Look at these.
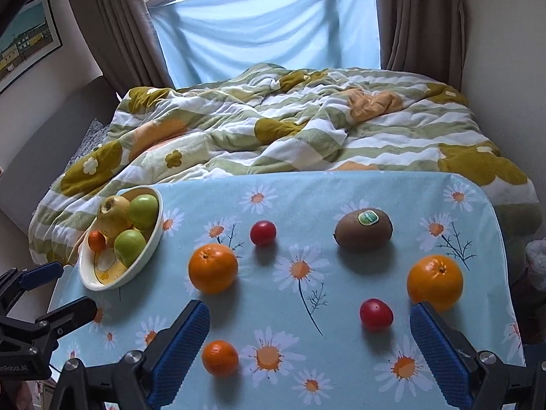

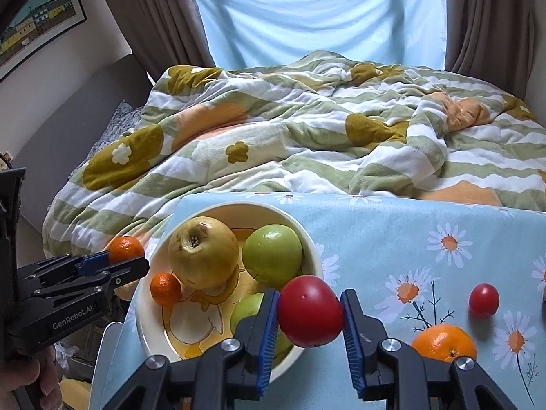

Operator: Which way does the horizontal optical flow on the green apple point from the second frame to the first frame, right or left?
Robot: left
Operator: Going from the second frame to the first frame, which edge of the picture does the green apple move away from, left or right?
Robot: right
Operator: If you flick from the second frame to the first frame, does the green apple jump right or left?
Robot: left
